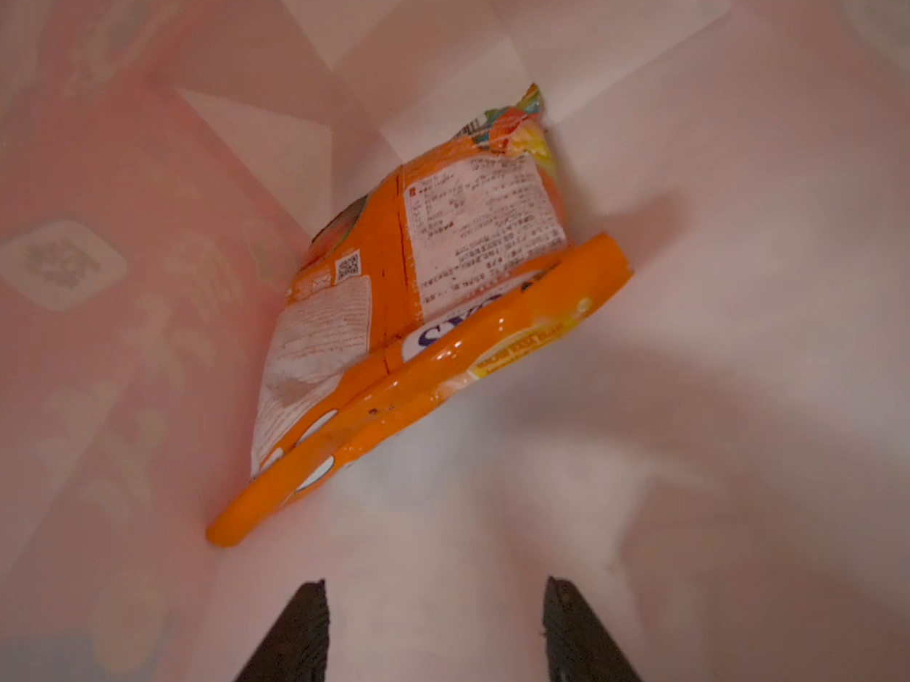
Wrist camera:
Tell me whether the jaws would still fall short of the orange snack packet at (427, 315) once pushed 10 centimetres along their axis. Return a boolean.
false
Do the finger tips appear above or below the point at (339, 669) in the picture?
above
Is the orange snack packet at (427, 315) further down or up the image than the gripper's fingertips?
up
